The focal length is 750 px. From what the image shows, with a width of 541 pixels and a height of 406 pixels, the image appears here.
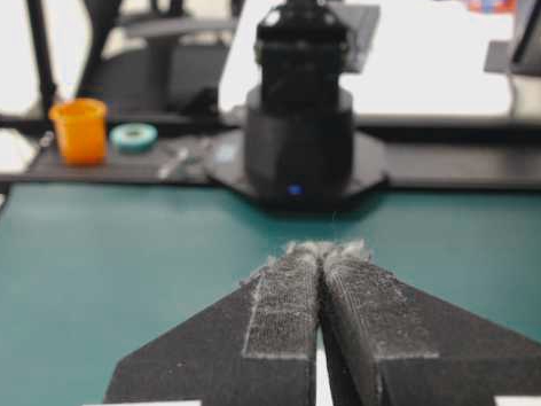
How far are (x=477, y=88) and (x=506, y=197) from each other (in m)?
0.335

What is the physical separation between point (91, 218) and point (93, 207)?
0.023 metres

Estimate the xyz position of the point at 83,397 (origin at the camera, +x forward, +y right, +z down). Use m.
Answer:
(0.534, -0.135, 0.140)

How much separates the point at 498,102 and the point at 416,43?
0.277 m

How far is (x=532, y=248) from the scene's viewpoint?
2.346 feet

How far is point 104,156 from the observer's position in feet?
2.914

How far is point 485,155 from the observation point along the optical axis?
897mm

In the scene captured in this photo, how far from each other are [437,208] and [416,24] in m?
0.687

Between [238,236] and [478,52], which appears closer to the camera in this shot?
[238,236]

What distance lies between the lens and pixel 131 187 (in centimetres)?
82.2

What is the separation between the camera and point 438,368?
0.279ft

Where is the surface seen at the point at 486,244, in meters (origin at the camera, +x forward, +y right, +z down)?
(0.721, 0.210, 0.041)

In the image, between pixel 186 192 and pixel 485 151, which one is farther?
pixel 485 151

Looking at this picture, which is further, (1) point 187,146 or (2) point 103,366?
(1) point 187,146

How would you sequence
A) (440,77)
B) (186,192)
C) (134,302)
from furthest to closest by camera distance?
(440,77)
(186,192)
(134,302)

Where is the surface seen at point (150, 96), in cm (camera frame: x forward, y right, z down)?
(160.4, -25.5, -22.5)

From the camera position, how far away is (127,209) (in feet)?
2.559

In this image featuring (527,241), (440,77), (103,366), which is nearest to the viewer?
(103,366)

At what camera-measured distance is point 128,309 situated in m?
0.627

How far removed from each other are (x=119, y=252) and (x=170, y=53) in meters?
0.985

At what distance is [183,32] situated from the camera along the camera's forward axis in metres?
1.510

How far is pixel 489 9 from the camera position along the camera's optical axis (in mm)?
1426

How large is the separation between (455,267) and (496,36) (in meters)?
0.771
